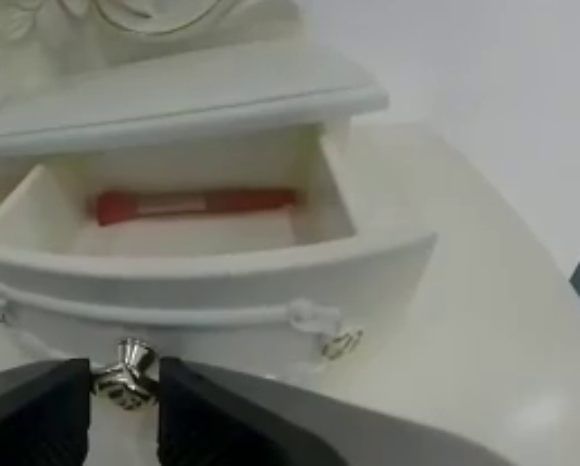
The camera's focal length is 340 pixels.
camera proximity the red stick at <193, 207> vs the spot at pixel <57, 204>: spot at pixel <57, 204>
distance from camera to the spot at pixel <43, 108> (centimeters): 14.9
closest to lens, the spot at pixel <379, 108> or the spot at pixel <216, 36>: spot at pixel <379, 108>
depth of the spot at pixel <126, 126> (centimeters): 12.5
line length the spot at pixel <379, 108> to the red stick at <193, 207> (centimeters): 10.8
the spot at pixel <30, 433> z distance from camera (centimeters): 6.1
